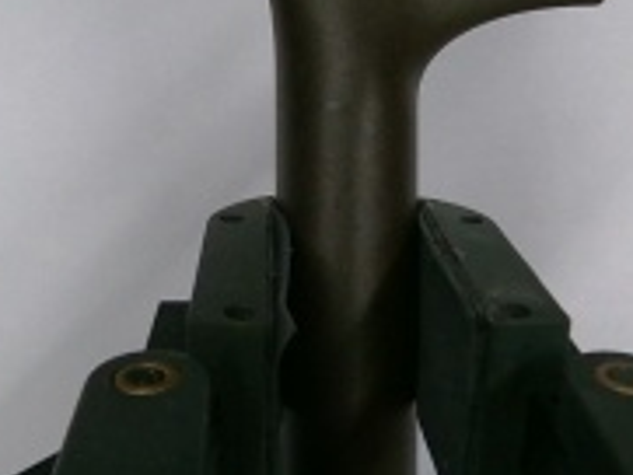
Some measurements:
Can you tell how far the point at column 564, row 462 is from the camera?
72 mm.
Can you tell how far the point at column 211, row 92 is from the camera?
184 mm.
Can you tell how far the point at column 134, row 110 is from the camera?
182 mm.
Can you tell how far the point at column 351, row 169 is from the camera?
87 mm.
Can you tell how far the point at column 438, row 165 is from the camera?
180 mm.
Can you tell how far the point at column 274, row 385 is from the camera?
77 mm.
